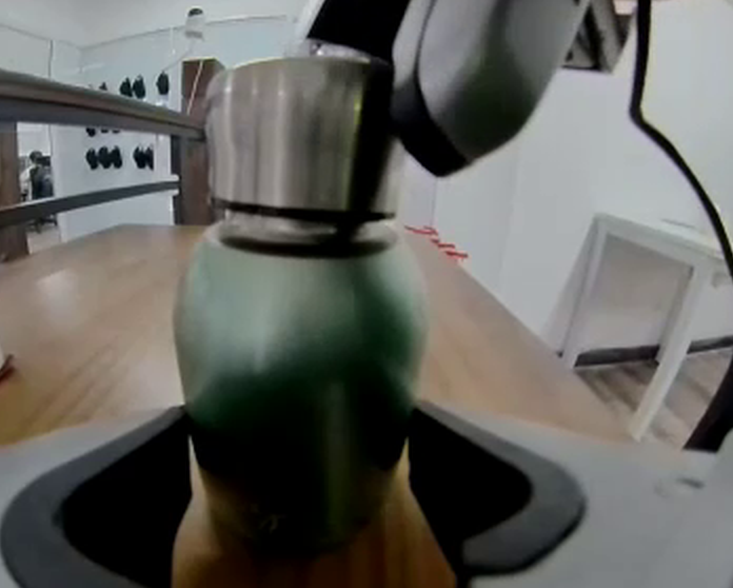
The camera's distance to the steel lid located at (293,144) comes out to 2.5 in.
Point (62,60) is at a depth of 69.7 in.
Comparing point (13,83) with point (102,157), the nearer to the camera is point (13,83).
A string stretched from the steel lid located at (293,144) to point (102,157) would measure 155.1 in.
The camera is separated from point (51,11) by 53.5 in.
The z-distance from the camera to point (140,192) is 26.9 in.
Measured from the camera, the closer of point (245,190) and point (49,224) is point (245,190).
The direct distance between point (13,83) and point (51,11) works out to 142.7 in.
